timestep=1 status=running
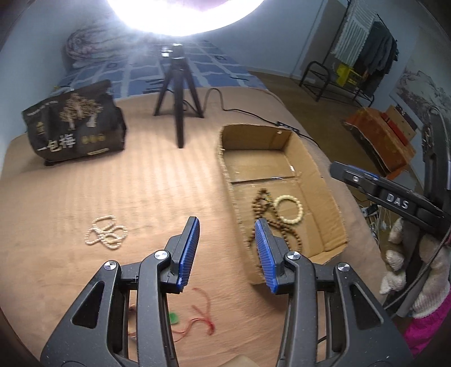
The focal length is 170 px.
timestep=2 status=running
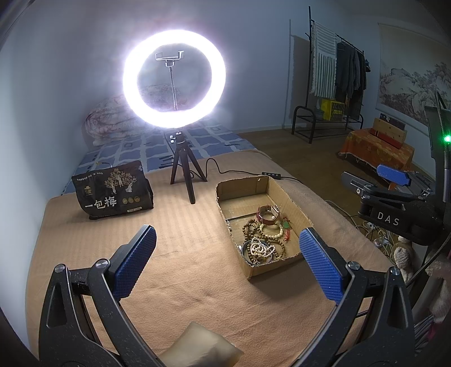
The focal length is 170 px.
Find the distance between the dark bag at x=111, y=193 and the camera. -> 41.8 cm
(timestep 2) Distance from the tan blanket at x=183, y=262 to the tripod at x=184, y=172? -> 25.7 cm
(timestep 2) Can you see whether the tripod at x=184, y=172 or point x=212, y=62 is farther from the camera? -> the tripod at x=184, y=172
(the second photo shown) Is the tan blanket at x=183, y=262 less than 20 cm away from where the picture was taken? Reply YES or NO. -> NO
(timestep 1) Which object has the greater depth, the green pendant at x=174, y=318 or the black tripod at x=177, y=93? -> the black tripod
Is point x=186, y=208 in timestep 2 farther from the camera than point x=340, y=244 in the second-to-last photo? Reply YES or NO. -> YES
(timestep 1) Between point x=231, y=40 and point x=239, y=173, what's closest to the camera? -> point x=239, y=173
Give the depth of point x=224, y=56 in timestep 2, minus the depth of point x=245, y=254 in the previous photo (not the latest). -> 126.2 cm
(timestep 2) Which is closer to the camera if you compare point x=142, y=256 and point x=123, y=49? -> point x=142, y=256
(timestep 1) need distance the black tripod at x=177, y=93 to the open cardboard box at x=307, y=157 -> 27.9 cm
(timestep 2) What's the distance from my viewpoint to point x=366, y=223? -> 75.8 cm
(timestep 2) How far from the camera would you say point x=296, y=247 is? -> 35.6 cm
